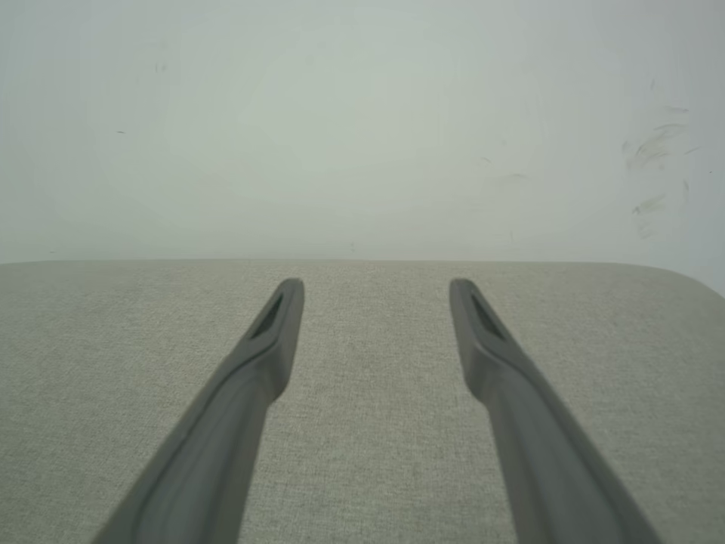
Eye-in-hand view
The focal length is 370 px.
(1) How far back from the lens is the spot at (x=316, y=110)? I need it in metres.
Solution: 0.561 m
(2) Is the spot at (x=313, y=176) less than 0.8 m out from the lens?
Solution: yes
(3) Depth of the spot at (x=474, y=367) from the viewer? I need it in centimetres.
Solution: 8.4 cm
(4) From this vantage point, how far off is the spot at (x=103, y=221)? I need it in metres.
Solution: 0.704 m
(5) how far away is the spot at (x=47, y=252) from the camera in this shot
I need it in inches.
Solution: 30.0 in
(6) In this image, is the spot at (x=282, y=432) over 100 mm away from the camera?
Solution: yes
